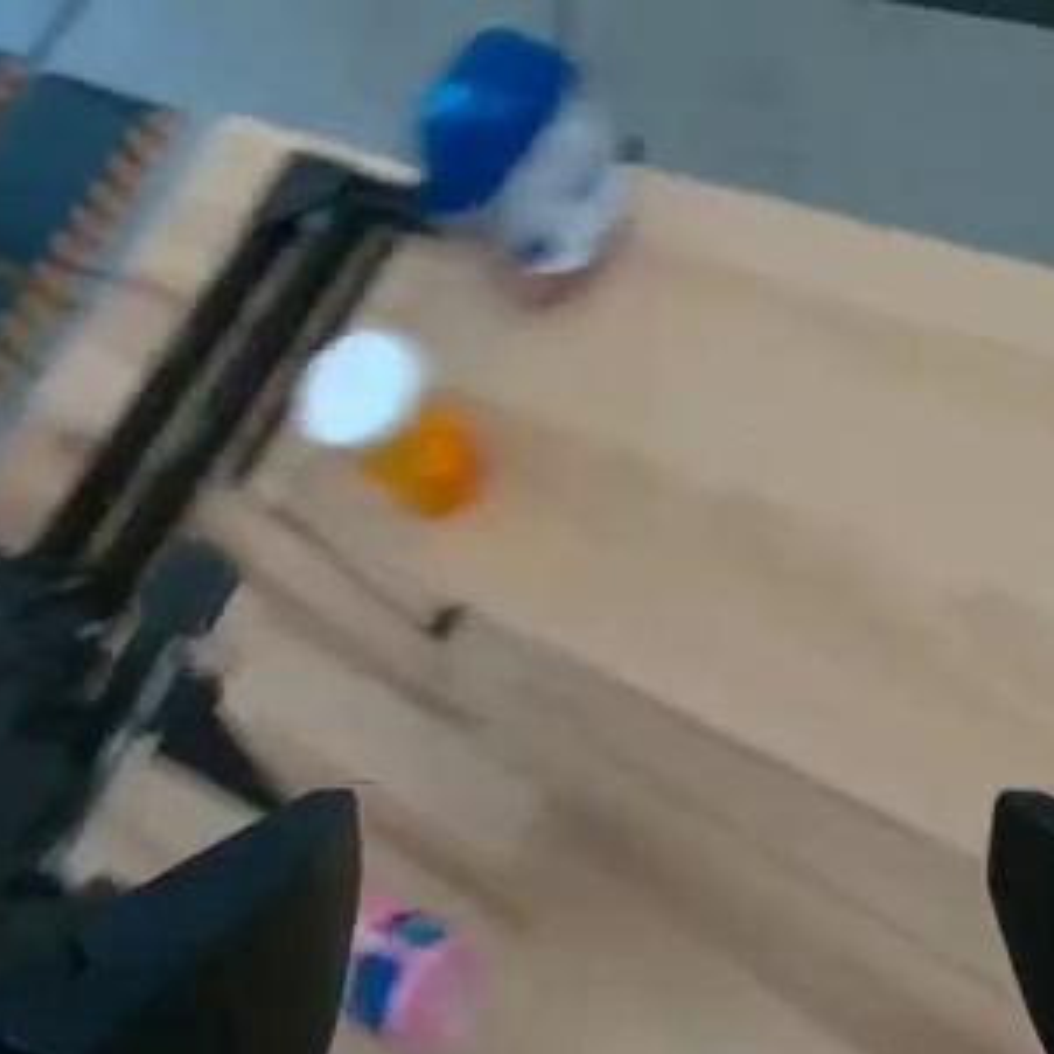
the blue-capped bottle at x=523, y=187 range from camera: 0.405 metres
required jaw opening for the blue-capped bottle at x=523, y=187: 0.064 metres
